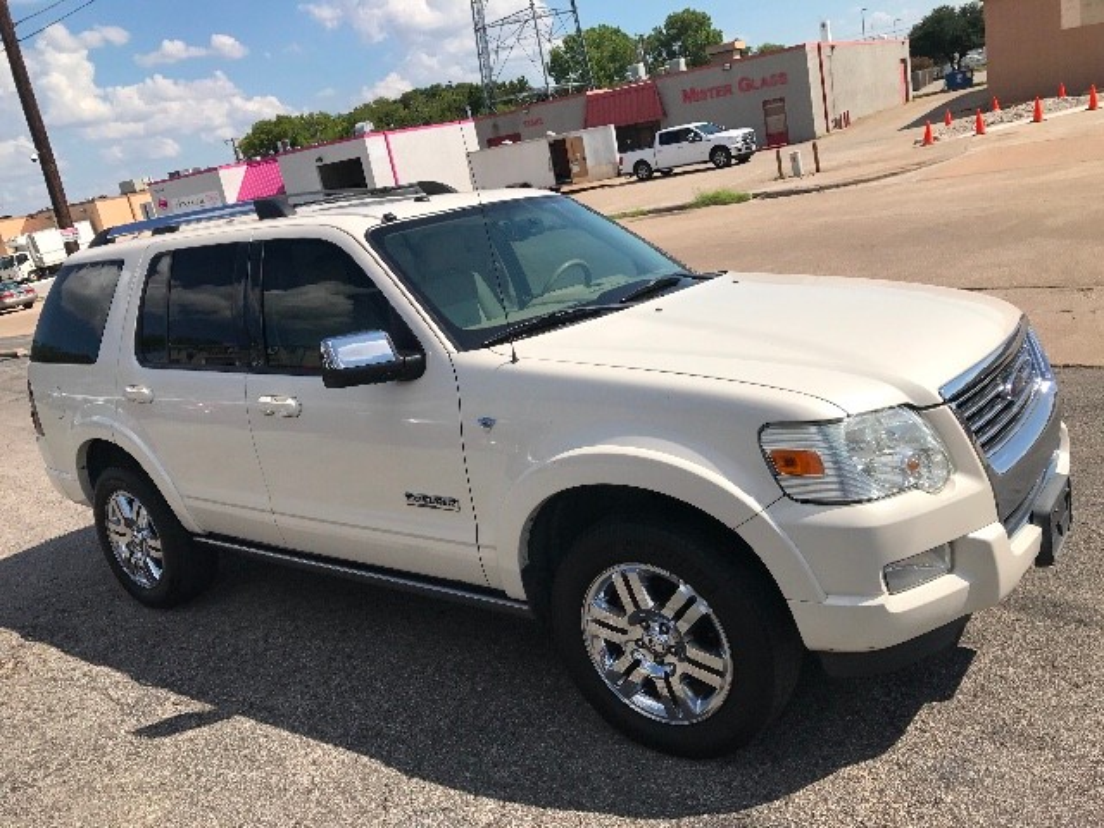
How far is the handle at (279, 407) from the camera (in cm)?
330.3
